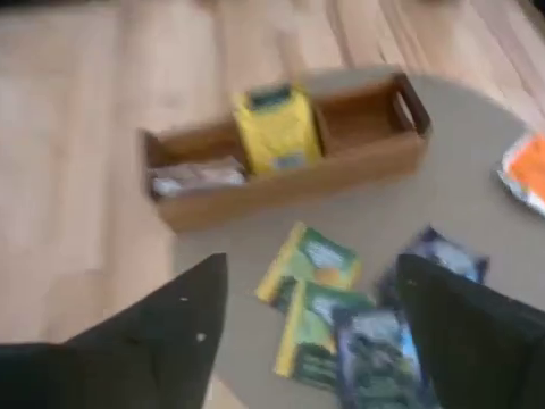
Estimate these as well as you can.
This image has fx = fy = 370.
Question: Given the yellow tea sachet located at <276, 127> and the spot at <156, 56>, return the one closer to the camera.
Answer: the yellow tea sachet located at <276, 127>

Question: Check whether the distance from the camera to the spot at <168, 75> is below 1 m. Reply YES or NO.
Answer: YES

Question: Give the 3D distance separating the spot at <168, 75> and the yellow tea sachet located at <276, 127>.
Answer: about 0.191 m

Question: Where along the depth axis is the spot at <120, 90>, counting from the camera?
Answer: about 0.442 m

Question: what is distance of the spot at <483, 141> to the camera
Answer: about 0.361 m

